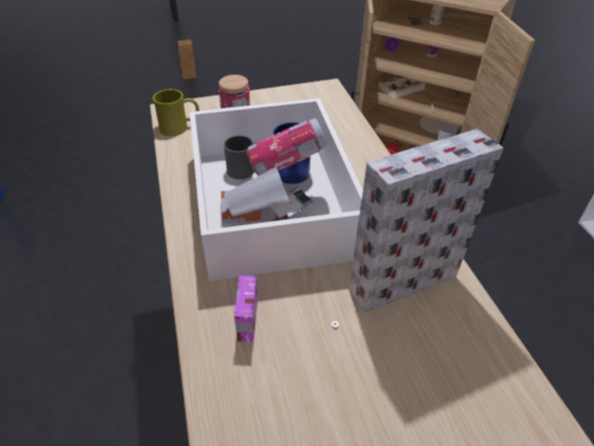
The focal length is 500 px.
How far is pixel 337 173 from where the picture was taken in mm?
1056

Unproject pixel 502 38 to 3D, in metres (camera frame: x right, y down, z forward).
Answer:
(0.770, -0.690, 1.944)

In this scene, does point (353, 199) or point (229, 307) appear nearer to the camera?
point (229, 307)

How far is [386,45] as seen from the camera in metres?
2.435

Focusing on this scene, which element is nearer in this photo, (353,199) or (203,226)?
(203,226)

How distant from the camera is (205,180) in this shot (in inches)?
44.44

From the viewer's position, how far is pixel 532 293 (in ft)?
6.732

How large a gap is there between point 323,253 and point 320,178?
26.2 cm

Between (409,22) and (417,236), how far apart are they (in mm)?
1808

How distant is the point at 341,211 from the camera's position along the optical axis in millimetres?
1057

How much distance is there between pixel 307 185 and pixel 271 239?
0.901 ft

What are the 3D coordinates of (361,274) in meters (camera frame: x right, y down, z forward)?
(0.107, 0.085, 0.840)

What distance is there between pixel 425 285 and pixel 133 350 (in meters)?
1.281

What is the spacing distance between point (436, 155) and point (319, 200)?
15.28 inches

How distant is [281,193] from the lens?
95.9cm

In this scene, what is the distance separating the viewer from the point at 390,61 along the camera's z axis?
2.393m

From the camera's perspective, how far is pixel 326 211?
105.9 cm

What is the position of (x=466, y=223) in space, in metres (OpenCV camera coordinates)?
(0.273, 0.001, 0.832)

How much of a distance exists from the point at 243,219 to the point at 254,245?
0.517 ft

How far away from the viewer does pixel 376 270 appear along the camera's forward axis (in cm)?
80.2
